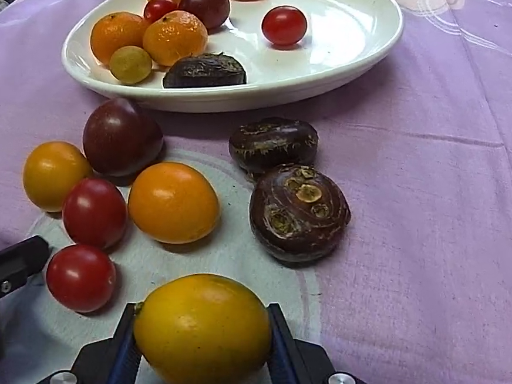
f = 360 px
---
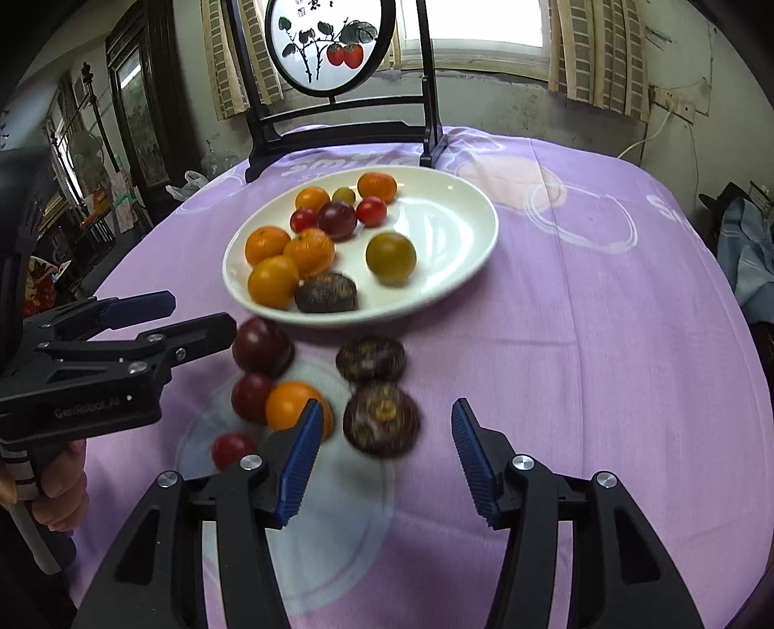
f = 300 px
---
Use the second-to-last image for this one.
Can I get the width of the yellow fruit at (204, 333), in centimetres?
I'd put it at 3.7 cm.
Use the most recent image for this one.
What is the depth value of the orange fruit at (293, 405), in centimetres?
It's roughly 15.3 cm from the lens.
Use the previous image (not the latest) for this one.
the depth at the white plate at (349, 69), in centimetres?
It's 15.9 cm away.
